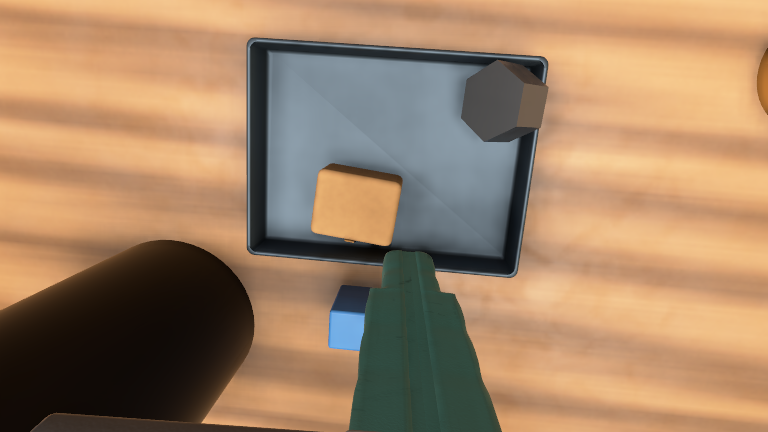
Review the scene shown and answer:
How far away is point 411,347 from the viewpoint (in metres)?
0.122

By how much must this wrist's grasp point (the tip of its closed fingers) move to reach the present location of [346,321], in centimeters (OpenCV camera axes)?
(-3.3, 3.7, 6.8)

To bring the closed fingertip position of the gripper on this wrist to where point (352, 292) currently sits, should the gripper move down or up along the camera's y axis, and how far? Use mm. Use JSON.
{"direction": "down", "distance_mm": 24}

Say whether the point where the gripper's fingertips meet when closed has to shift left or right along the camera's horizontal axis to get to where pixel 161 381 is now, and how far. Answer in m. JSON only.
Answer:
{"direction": "left", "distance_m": 0.117}

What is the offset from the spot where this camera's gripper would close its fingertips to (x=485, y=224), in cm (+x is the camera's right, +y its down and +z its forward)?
(5.7, -2.2, 9.0)

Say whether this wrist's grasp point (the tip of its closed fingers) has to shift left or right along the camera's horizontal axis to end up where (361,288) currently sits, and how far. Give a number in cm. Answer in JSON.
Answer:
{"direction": "left", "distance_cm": 2.6}

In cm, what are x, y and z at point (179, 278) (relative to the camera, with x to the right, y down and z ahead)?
(-12.4, 3.8, 27.3)

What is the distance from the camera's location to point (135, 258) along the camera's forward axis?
278mm

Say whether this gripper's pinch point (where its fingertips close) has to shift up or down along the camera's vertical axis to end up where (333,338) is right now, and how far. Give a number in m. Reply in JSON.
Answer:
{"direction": "down", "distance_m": 0.048}

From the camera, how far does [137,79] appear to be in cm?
29.4

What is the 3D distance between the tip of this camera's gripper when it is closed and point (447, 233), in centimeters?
10.0

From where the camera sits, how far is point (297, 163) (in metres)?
0.296

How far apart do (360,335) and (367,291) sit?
0.037 m

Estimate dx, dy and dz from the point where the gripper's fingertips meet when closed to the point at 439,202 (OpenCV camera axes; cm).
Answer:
(2.6, -3.6, 8.9)

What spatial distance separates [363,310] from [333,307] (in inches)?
0.74

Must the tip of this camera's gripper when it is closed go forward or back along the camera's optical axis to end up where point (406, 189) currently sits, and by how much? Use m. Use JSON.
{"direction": "forward", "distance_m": 0.089}

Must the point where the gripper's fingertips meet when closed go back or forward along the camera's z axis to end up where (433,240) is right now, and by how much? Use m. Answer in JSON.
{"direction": "forward", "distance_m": 0.095}

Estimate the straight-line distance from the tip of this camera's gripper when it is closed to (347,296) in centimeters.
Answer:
9.9

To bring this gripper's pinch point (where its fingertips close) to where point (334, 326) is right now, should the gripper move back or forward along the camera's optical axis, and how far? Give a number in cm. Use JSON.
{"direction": "forward", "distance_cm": 6.9}
